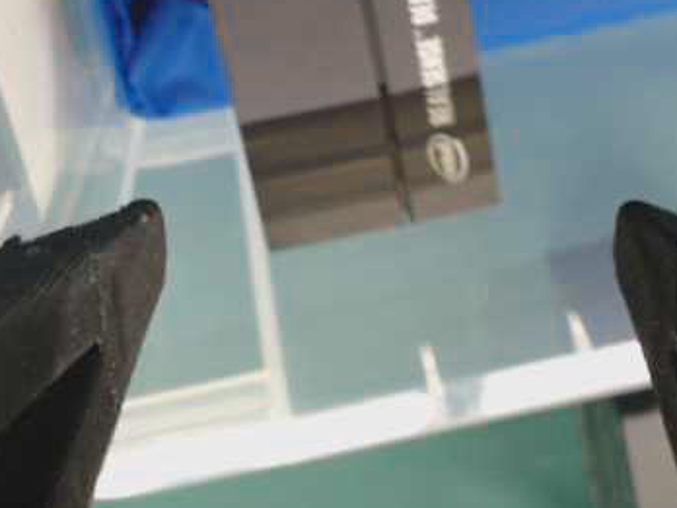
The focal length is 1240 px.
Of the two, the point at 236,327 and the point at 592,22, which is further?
the point at 592,22

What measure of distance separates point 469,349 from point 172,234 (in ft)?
0.31

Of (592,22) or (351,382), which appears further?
(592,22)

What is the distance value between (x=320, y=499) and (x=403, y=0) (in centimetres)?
26.0

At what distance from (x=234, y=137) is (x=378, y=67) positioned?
0.355ft

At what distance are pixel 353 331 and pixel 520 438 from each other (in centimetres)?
21.8

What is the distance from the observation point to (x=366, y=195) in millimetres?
271

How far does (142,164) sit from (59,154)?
87mm

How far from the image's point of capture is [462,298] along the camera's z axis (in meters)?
0.27

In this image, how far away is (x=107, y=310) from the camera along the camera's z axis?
0.476 feet

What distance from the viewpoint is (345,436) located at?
0.787 ft

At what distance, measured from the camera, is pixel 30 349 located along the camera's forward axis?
0.401 ft

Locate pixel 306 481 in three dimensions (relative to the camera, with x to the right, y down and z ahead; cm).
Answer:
(-1.2, 8.4, 46.3)

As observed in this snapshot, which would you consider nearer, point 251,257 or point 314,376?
point 314,376

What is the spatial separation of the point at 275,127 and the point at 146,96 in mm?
98

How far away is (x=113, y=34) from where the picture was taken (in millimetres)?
332

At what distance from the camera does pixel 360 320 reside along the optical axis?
0.865 feet

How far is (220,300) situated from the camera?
0.28m

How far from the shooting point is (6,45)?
24.0cm

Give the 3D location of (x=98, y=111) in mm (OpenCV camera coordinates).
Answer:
(-60, -36, 312)

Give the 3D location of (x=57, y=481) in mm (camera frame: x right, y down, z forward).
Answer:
(-30, 24, 135)

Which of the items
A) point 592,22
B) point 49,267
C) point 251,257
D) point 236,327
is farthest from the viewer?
point 592,22

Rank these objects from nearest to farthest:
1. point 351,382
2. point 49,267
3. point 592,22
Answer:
point 49,267, point 351,382, point 592,22
